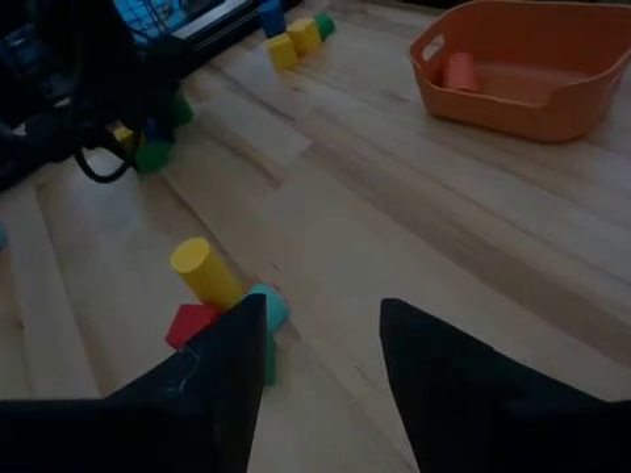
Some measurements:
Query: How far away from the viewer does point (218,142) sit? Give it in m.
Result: ~0.479 metres.
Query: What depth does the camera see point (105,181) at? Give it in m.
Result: ~0.446 metres.
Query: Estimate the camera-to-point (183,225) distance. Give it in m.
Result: ~0.401 metres.
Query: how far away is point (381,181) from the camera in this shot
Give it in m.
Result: ~0.366 metres.
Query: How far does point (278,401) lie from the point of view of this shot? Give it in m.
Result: ~0.265 metres.
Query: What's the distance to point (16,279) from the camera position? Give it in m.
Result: ~0.420 metres.
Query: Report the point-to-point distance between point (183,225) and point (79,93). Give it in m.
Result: ~0.154 metres.
